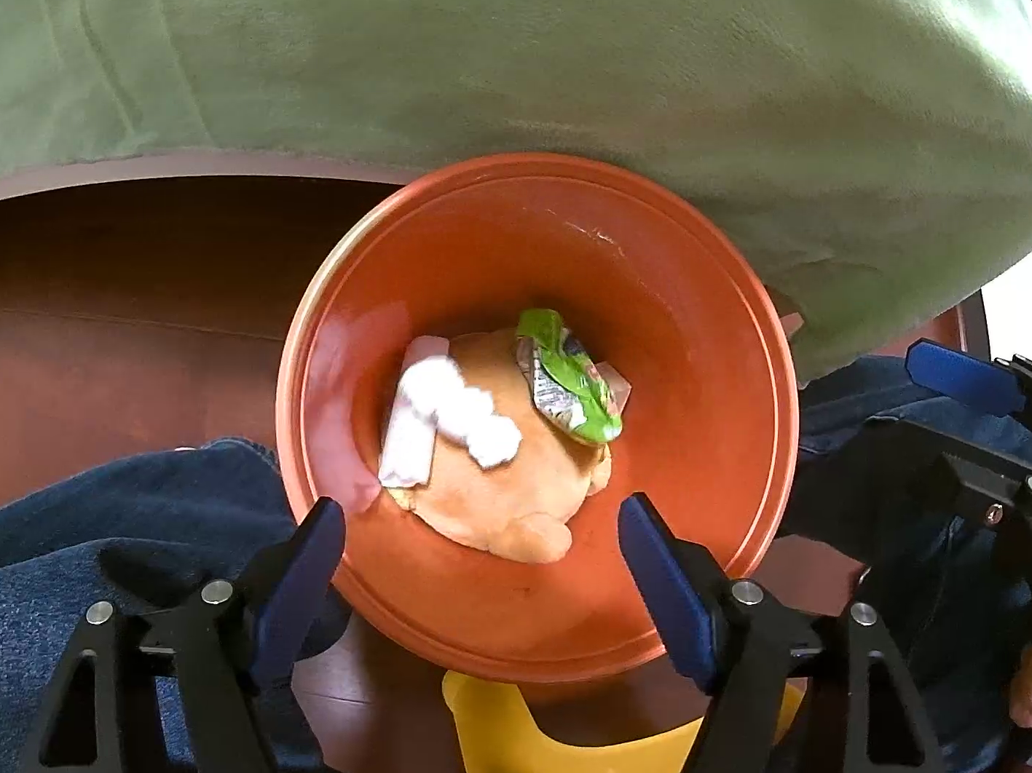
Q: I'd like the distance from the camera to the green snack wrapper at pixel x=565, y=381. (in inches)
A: 12.2 in.
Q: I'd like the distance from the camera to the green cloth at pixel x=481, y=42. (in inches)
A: 4.8 in.
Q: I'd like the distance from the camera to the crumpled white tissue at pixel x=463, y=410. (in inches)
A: 12.2 in.
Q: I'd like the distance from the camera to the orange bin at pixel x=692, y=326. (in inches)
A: 9.8 in.
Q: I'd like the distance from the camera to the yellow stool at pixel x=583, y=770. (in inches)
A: 8.7 in.
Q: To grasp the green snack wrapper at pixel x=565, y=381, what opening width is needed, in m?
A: 0.051 m.
